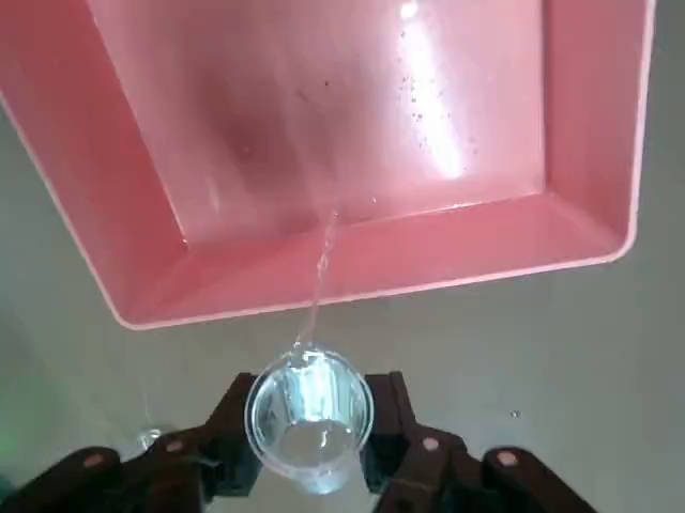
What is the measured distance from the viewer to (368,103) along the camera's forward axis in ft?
0.973

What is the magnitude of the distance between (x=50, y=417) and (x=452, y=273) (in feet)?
1.620

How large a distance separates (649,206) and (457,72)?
0.184 m

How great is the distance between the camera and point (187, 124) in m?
0.312

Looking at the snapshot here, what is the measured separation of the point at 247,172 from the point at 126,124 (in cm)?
9.3

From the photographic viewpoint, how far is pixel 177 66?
11.59 inches

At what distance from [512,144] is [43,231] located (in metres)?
0.400

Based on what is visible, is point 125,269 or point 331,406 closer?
point 331,406

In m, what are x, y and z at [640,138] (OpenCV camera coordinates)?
(0.145, -0.061, 0.202)

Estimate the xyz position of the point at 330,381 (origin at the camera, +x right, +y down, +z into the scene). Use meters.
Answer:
(-0.005, 0.038, 0.132)

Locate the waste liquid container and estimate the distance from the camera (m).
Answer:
(321, 119), 0.304 m

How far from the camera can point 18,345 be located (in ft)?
1.402

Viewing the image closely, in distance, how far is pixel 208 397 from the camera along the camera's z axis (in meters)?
0.441

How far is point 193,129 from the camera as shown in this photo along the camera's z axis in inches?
12.33

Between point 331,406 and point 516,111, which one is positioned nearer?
point 331,406

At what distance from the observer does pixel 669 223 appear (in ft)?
1.056

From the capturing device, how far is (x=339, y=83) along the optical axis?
0.958ft

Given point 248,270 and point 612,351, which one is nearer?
point 248,270
